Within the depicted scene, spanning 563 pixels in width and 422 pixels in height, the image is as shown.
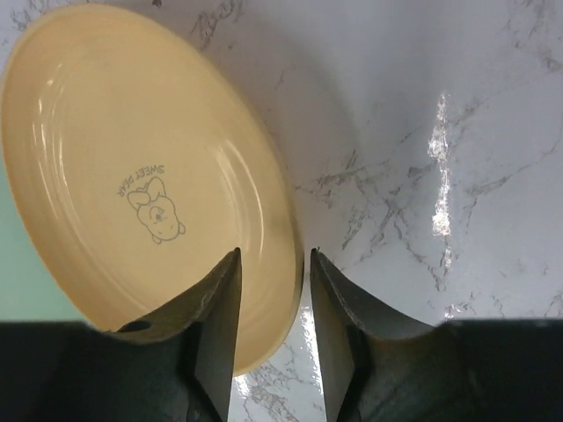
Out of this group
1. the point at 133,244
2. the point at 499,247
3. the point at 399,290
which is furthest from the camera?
the point at 133,244

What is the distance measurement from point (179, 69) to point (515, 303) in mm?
195

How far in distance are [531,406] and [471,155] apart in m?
0.138

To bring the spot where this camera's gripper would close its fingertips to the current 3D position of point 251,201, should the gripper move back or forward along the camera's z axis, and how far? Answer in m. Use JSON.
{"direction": "forward", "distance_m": 0.024}

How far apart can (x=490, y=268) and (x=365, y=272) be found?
0.059 m

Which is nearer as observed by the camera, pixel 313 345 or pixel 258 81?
pixel 258 81

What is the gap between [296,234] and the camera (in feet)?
0.547

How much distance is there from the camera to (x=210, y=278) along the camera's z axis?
0.110m

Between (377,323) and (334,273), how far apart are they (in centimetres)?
4.0

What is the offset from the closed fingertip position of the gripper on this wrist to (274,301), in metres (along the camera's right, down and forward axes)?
(-0.001, 0.027, 0.032)

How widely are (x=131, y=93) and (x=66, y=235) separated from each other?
0.110 metres

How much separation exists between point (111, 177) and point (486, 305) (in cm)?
21.4

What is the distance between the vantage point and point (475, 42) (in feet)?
0.427

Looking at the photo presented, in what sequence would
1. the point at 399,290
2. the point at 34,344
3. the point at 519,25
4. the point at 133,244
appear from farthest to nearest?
the point at 133,244 > the point at 399,290 > the point at 519,25 > the point at 34,344

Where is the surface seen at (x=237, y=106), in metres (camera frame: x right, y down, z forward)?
(-0.019, -0.048, 0.156)

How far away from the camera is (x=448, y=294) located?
17.6 centimetres

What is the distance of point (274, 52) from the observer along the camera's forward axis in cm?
15.4

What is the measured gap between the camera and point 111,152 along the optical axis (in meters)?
0.190

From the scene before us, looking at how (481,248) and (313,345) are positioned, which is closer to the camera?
(481,248)

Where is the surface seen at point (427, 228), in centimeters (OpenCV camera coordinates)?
(7.1, 0.8, 16.5)

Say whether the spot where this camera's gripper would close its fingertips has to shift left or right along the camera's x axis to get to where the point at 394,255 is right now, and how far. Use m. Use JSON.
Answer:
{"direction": "right", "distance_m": 0.061}

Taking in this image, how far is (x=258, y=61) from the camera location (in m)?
0.158

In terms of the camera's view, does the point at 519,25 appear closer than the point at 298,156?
Yes

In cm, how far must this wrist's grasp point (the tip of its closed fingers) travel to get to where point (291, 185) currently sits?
4.4

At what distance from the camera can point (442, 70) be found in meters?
0.137

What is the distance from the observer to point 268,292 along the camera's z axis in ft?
0.598

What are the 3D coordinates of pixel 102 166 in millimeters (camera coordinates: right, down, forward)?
(-101, -26, 196)
